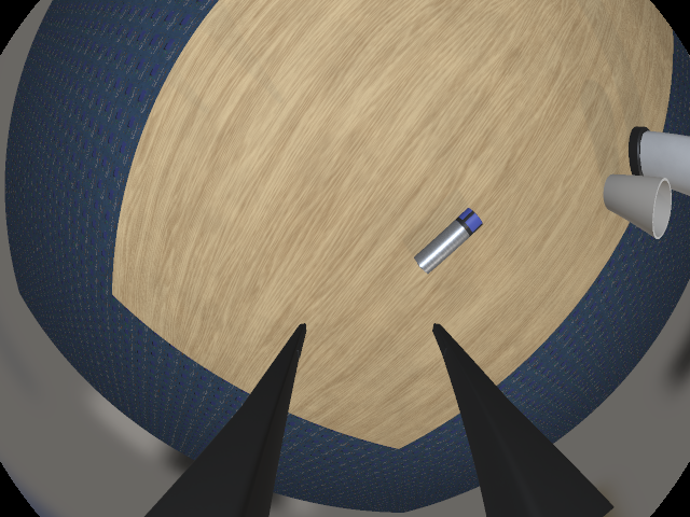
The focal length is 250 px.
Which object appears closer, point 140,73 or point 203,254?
point 203,254

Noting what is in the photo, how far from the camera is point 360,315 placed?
26.1 centimetres

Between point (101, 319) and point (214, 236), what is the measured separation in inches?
93.30

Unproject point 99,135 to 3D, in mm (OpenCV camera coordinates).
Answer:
(-1486, -748, 842)

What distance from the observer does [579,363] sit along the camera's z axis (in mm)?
1365

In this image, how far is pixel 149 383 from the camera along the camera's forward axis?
165.1 centimetres

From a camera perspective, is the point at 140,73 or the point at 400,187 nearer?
the point at 400,187

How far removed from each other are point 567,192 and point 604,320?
2190 mm

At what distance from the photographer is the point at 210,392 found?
1.550m

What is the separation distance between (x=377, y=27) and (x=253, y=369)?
0.421m

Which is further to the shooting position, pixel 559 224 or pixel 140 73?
pixel 140 73

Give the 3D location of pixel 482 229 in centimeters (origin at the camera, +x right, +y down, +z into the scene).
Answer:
(13.6, -2.8, 22.0)

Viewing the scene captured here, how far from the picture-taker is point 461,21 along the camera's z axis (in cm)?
14.1

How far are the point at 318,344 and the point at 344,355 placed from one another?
3.5cm

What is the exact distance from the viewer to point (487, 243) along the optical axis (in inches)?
8.86

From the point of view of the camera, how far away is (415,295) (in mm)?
250

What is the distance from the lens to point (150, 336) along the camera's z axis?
1.376m
